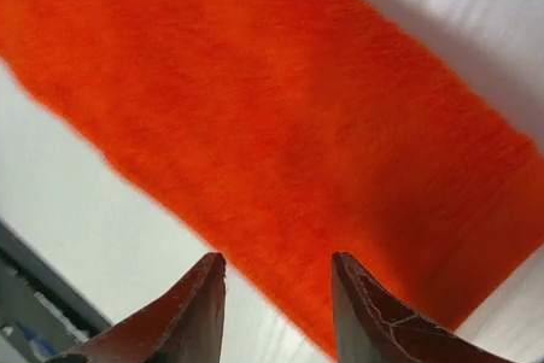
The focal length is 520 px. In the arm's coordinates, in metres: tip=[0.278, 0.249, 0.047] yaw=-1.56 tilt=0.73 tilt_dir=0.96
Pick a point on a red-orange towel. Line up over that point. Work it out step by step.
Red-orange towel: pixel (257, 99)
Spot straight below the gripper: (339, 213)
Gap right in the image ≈ -0.032 m
Gap up in the image ≈ 0.034 m
Image right, in the arm's axes = (cos(yaw), sin(yaw)) = (cos(-1.56), sin(-1.56)) = (0.011, -1.000)
Image up, in the arm's axes = (-sin(yaw), cos(yaw)) = (1.000, 0.011)
Move = gap right · image right + gap up · image up = -0.032 · (0.011, -1.000) + 0.034 · (1.000, 0.011) = (0.034, 0.032) m
New position = tip + move = (0.278, 0.249) + (0.034, 0.032) = (0.312, 0.281) m
Distance to move = √(0.034² + 0.032²) = 0.047 m
Lined up already (within 0.02 m)? 0.047 ≥ 0.02, so no
